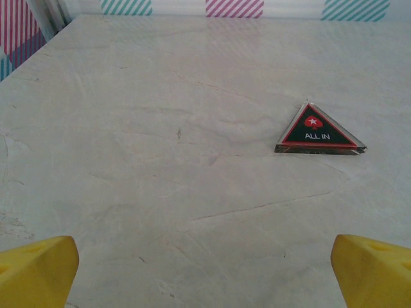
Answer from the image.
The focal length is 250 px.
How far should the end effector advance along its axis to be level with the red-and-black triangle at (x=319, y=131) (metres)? 0.127 metres or so.
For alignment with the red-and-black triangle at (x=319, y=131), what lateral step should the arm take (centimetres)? It comes to 9.7 centimetres to the right.
